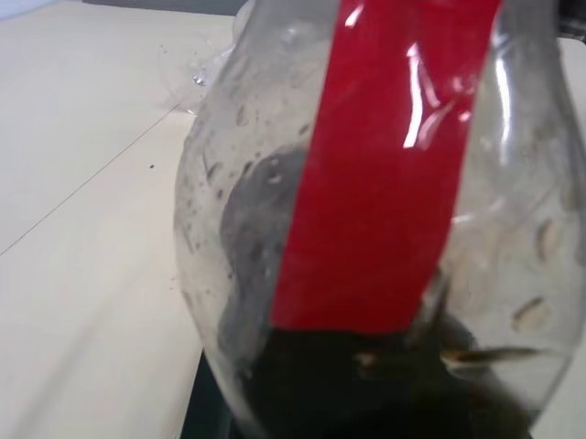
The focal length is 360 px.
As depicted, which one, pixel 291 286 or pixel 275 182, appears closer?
pixel 291 286

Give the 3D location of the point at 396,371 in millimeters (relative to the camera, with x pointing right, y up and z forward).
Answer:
(18, -26, 62)

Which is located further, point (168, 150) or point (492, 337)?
point (168, 150)

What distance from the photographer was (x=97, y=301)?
16.2cm

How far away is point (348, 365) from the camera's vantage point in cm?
6.0

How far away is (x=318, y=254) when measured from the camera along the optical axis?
8.8 cm

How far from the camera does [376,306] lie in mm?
78

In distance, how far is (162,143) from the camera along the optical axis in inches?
10.40

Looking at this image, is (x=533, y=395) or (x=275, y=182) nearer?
(x=533, y=395)

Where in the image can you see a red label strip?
(385, 165)

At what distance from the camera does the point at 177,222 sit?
0.201 m

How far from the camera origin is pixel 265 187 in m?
0.127

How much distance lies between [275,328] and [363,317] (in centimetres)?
1.9

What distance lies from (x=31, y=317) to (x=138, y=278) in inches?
1.79

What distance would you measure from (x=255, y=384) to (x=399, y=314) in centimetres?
3.5

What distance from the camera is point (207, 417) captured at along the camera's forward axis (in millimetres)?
74

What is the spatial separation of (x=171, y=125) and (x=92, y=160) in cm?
6.5

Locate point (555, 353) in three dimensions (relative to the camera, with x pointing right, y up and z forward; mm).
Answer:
(75, -37, 101)

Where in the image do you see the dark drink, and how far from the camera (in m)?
(367,397), 0.059 m
